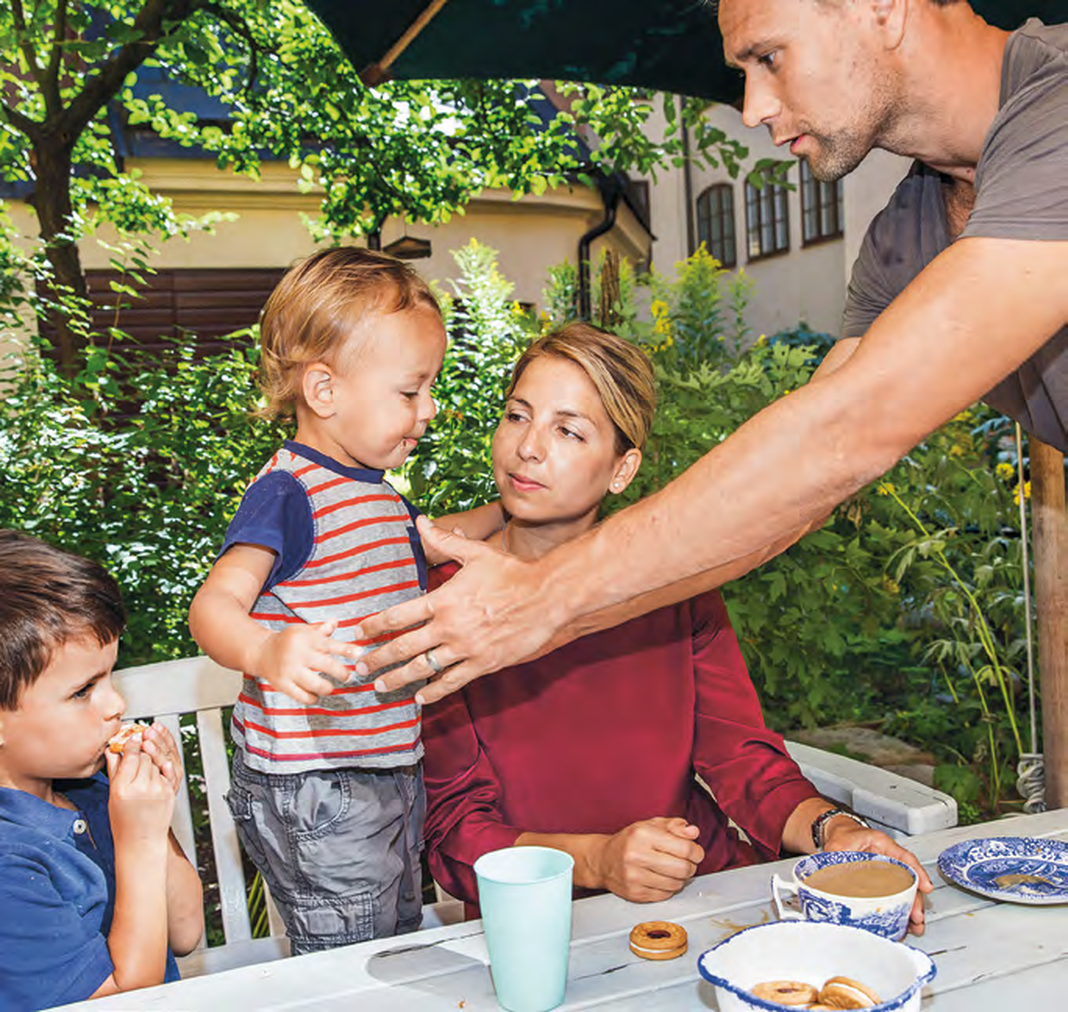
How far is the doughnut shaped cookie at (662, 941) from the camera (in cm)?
126.5
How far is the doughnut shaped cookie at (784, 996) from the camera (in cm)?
101.0
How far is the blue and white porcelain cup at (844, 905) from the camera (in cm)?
115.7
